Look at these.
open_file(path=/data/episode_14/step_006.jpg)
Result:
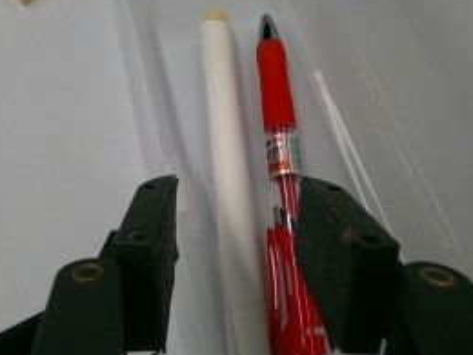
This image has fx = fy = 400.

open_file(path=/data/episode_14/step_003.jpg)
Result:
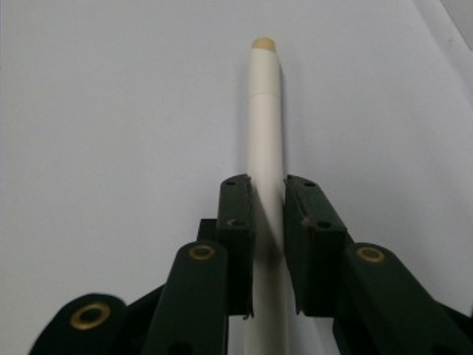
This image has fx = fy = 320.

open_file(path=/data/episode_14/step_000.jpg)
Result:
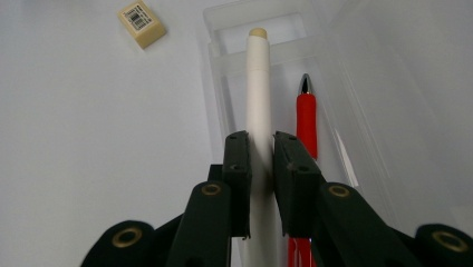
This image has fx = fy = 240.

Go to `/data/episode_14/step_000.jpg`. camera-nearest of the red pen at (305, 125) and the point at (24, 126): red pen at (305, 125)
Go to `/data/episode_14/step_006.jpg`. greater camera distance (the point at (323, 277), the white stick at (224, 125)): white stick at (224, 125)
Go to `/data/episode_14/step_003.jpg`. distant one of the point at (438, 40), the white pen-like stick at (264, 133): point at (438, 40)
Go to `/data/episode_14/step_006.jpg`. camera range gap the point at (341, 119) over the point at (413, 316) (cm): 9.2
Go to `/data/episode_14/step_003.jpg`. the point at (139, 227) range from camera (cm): 11.5
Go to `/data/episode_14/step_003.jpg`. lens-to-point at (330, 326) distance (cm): 9.4
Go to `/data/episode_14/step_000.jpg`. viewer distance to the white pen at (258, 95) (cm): 9.5
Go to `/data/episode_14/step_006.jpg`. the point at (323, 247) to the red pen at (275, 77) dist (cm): 8.3
